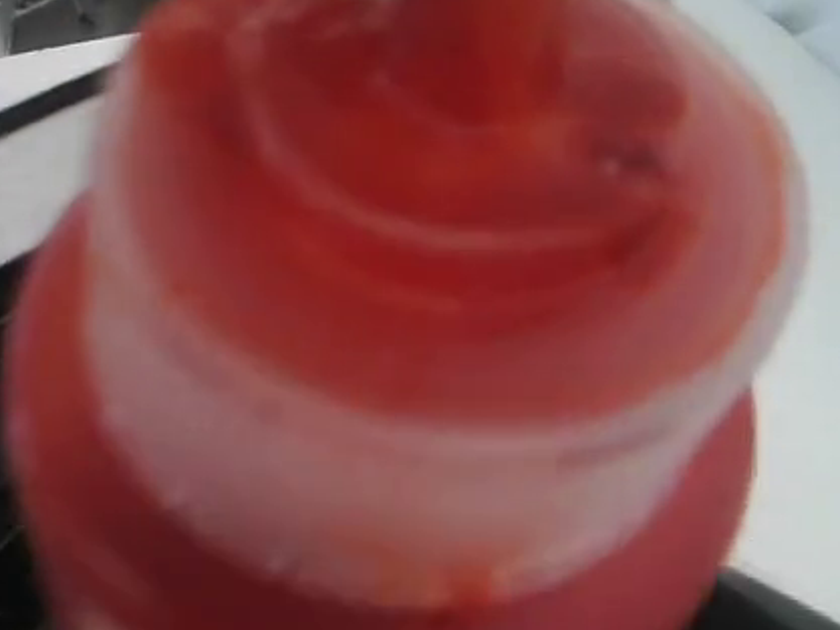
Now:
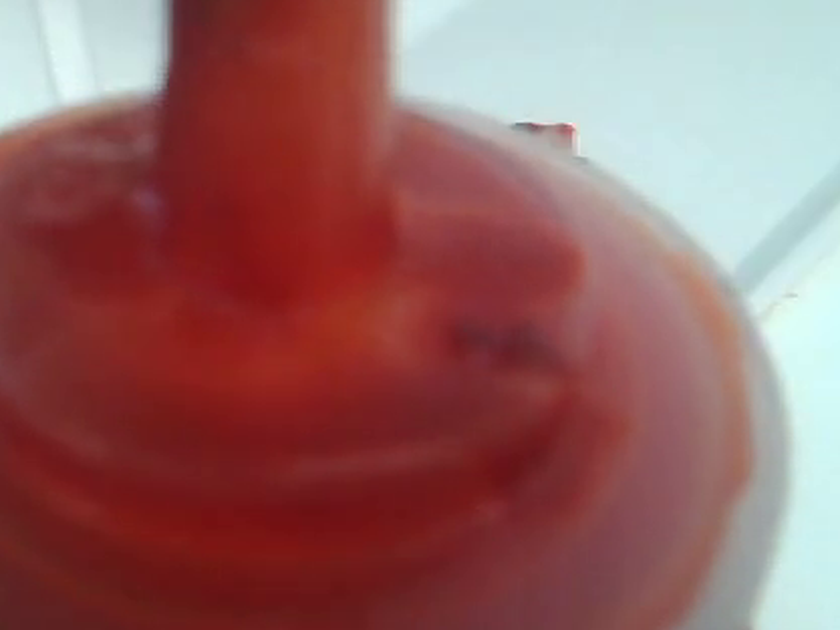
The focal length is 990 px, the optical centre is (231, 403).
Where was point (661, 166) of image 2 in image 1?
out of view
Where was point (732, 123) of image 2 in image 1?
out of view
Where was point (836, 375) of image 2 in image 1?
out of view
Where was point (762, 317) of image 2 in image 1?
out of view
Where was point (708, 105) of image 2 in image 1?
out of view
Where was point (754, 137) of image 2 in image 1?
out of view
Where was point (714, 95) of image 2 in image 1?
out of view
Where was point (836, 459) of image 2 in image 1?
out of view
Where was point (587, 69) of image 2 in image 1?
out of view
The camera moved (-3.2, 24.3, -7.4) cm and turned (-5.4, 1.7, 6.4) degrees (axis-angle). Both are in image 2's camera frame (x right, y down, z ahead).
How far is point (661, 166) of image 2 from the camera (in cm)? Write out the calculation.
Same point in image 1: out of view, so can't triangulate
Depth by eye ≈ 31.3 cm
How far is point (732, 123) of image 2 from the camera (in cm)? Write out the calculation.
Same point in image 1: out of view, so can't triangulate
Depth by eye ≈ 32.0 cm
